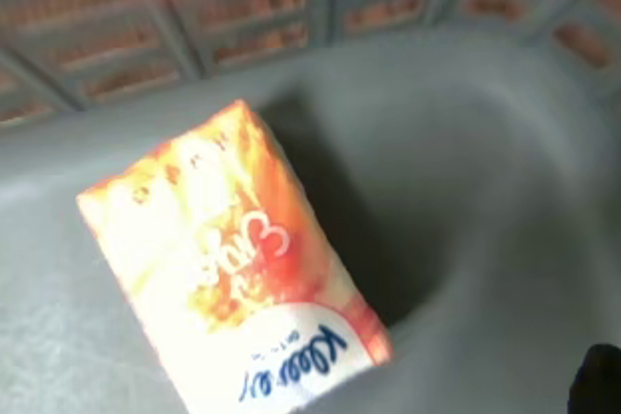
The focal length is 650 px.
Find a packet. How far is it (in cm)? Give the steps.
Position in the image: (261, 323)
Edge pixels: (163, 146), (304, 403)
Span in pixels = √((304 - 163)² + (403 - 146)²) = 293 px
True span ≈ 7.1 cm
Depth = focal length · true span / span in pixels = 650 · 7.1 / 293 = 15.8 cm
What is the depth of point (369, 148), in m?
0.191
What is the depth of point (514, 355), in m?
0.182
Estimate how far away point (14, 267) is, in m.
0.198
